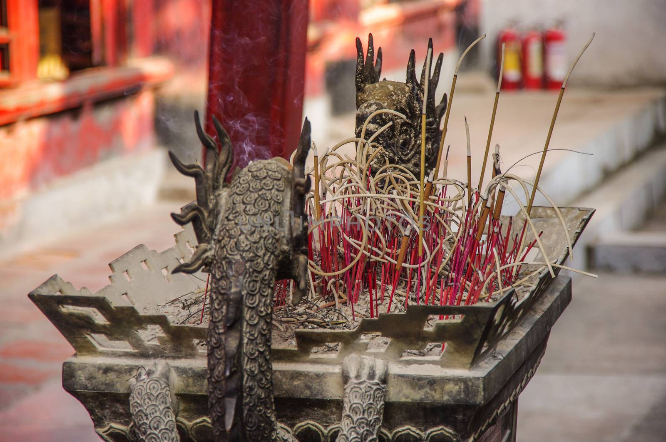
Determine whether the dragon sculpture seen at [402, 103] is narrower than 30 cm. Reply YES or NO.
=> YES
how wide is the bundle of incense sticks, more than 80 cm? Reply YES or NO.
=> NO
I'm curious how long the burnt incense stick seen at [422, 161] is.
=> 34 cm
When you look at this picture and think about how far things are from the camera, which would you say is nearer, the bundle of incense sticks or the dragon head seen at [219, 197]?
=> the dragon head
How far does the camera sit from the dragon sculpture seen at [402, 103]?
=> 233 cm
